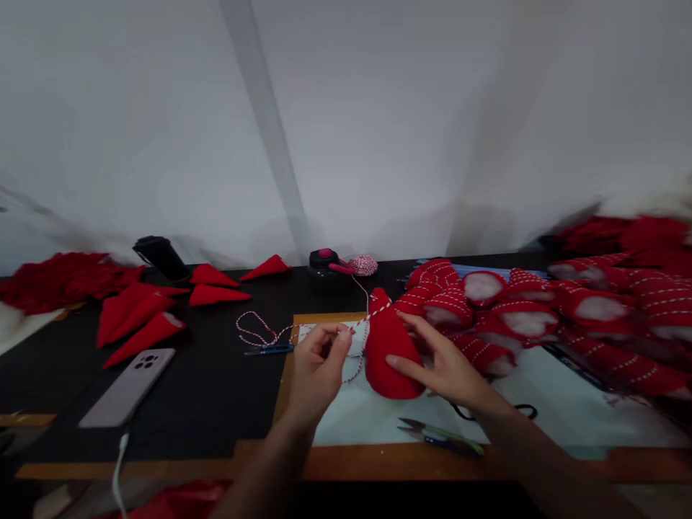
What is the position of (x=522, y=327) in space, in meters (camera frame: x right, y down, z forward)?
(0.305, 0.158, 0.420)

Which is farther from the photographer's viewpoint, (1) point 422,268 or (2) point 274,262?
(2) point 274,262

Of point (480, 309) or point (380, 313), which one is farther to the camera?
point (480, 309)

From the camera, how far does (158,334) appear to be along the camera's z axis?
0.488m

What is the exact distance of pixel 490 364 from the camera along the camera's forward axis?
1.263 ft

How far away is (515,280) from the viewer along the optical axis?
0.462 meters

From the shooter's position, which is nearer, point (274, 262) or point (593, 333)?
point (593, 333)

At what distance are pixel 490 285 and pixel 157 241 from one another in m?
0.878

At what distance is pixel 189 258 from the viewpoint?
2.693 ft

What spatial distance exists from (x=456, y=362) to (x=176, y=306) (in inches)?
26.08

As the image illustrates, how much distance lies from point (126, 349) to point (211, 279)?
29.7 cm

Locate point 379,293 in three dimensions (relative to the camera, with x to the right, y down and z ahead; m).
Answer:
(0.040, 0.055, 0.284)

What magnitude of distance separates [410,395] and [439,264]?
0.462 m

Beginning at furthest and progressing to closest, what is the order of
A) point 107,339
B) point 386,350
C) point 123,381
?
point 107,339 > point 123,381 > point 386,350

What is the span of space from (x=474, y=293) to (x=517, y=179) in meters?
0.495

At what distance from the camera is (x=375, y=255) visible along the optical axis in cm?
75.9

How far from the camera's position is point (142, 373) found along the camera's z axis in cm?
42.4

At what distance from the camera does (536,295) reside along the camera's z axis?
1.429 ft

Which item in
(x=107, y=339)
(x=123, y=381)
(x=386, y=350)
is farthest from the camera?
(x=107, y=339)

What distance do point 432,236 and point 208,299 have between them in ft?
2.267

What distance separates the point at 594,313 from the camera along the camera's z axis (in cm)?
40.3

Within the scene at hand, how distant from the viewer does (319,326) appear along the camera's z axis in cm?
26.9

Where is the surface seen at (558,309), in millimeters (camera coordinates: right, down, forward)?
(370, 116, 427)
